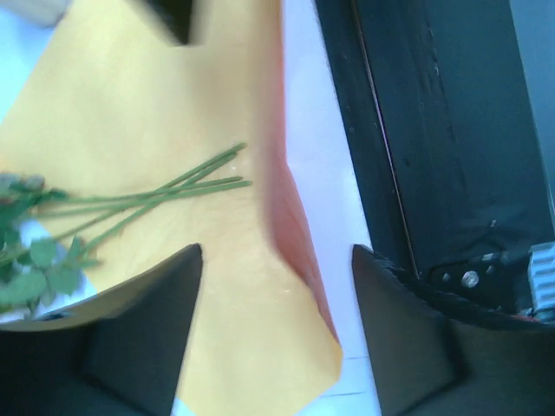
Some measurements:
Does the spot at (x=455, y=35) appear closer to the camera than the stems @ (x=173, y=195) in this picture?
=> Yes
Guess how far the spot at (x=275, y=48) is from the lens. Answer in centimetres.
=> 36.2 centimetres
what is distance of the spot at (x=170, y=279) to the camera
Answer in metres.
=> 0.120 metres
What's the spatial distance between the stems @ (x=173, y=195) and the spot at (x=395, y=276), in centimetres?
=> 33.9 centimetres
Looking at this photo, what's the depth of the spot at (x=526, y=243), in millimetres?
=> 321 millimetres
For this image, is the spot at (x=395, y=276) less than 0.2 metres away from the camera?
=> Yes
